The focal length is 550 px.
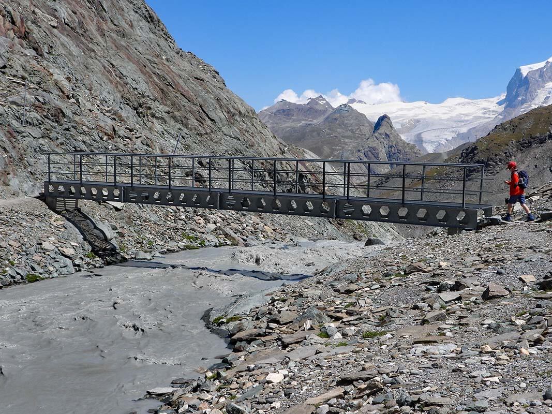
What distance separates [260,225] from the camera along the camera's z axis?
113ft

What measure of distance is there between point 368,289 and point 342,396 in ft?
22.0

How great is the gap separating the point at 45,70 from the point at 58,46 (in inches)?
161

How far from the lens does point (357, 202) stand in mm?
20432

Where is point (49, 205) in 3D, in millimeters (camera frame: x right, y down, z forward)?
(-10697, -61, 25693)

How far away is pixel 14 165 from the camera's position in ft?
89.5

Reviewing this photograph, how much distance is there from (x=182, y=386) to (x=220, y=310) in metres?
5.55

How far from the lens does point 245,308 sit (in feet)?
53.4

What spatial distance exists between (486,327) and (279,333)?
16.4ft

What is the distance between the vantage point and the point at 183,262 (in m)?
24.6

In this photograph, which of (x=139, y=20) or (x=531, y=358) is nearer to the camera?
(x=531, y=358)

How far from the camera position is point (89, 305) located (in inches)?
696

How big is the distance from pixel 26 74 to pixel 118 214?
1251cm

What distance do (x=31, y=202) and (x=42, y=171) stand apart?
385 centimetres

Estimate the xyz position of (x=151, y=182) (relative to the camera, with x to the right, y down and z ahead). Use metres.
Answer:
(-7.98, -1.58, 34.96)

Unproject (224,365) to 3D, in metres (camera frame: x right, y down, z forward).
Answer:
(-1.16, 3.59, 12.38)

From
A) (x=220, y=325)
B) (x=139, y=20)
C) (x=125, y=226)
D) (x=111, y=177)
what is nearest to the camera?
(x=220, y=325)

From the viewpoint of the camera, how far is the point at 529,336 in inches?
345

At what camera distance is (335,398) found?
797 cm

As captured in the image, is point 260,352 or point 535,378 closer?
point 535,378

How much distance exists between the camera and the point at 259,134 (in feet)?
166

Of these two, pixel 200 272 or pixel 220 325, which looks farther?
pixel 200 272

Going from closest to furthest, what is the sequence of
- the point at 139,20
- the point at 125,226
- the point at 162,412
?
the point at 162,412 → the point at 125,226 → the point at 139,20
